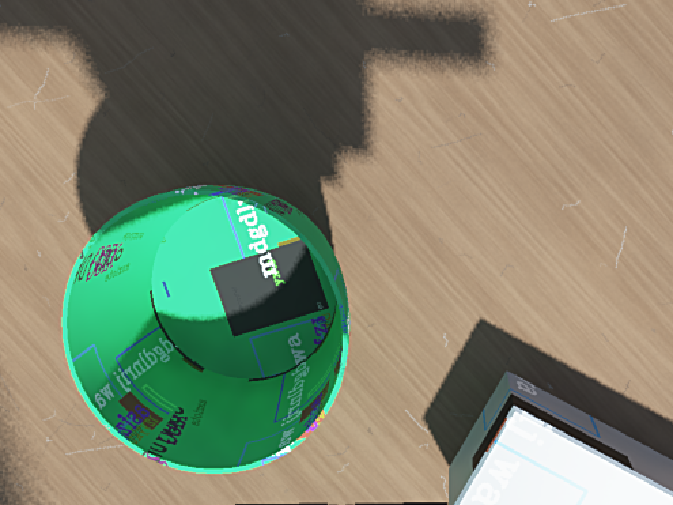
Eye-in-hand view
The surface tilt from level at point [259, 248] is 0°.
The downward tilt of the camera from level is 75°.
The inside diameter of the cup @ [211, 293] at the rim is 2.3 inches.
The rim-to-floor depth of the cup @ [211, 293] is 1.4 inches.
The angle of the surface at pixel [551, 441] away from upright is 89°.
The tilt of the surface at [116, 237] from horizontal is 83°.
